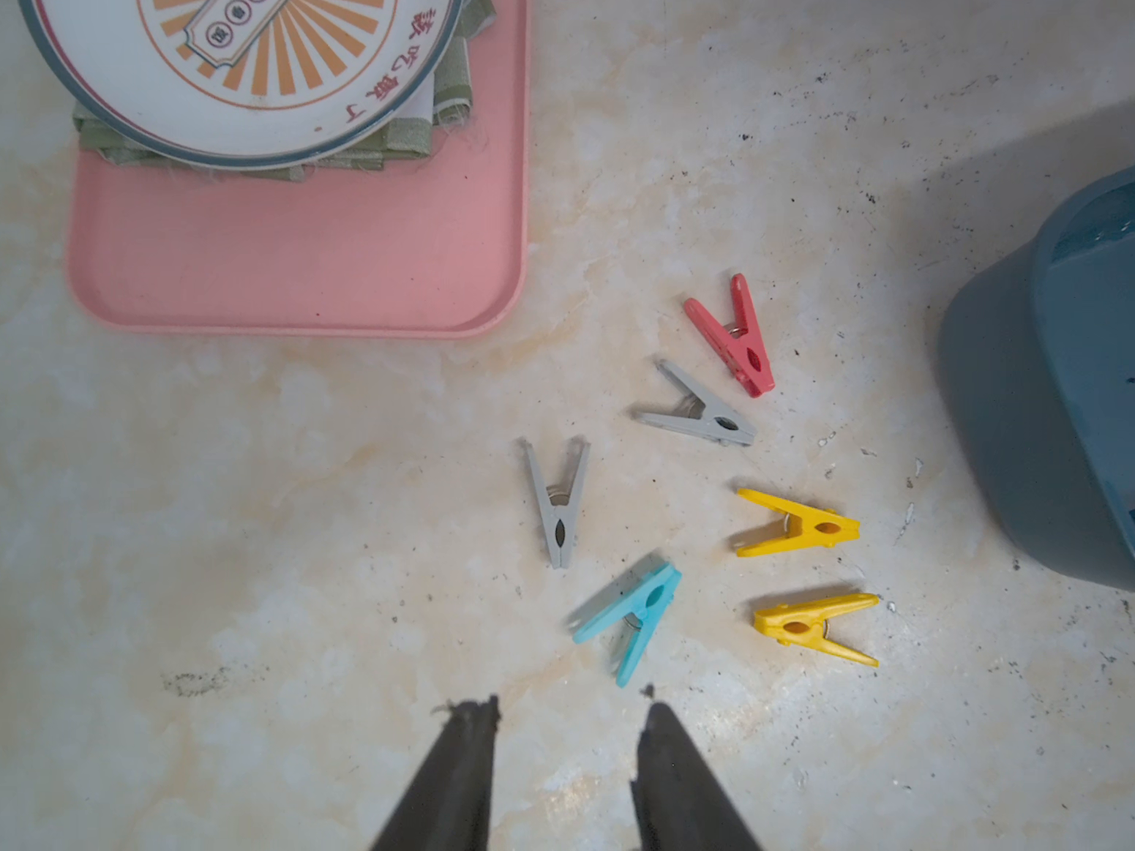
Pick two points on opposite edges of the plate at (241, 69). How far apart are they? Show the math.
Physical size ≈ 16.1 cm
Opposite edges: (54, 70), (432, 70)
Size in pixels = 432 − 54 = 378 px
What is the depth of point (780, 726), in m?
0.23
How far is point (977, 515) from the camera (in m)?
0.23
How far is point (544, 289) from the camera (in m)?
0.24
